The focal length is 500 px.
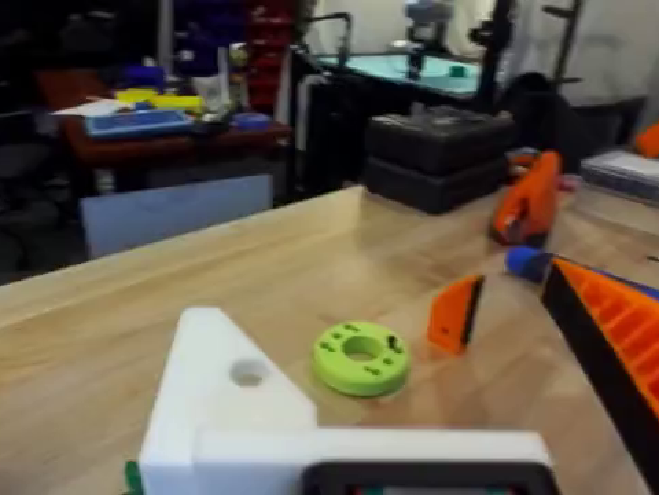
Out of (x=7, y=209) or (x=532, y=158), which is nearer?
(x=532, y=158)

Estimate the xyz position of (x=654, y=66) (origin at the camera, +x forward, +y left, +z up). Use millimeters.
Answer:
(2228, -1411, 785)

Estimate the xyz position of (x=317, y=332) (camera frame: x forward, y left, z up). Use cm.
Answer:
(51.9, 1.2, -8.8)

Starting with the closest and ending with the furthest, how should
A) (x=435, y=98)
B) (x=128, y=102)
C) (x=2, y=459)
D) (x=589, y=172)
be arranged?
1. (x=2, y=459)
2. (x=589, y=172)
3. (x=128, y=102)
4. (x=435, y=98)

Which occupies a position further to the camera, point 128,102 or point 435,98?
point 435,98

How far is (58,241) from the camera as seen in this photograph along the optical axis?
2.498 metres

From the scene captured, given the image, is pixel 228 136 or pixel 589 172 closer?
pixel 589 172

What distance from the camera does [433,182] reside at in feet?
2.598

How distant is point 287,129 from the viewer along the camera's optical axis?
1.711 m

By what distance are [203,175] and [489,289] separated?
50.17 inches

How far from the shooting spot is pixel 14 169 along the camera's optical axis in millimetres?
2111

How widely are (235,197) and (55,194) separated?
1.851 metres

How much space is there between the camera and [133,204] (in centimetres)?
155.9

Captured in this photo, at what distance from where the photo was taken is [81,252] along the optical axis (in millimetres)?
2421

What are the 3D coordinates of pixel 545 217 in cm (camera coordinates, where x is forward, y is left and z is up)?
(71.3, -30.3, 4.1)

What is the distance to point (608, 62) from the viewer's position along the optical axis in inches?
83.56

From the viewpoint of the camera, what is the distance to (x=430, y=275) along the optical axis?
64.0 centimetres

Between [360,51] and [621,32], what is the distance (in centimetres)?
146.2

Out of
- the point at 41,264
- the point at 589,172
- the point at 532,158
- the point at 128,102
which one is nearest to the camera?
the point at 589,172

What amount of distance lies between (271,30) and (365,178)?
2.444 metres

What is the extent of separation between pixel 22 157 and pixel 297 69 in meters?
1.414

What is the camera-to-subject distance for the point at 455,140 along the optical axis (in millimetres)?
785

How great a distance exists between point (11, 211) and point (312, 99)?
6.145 feet
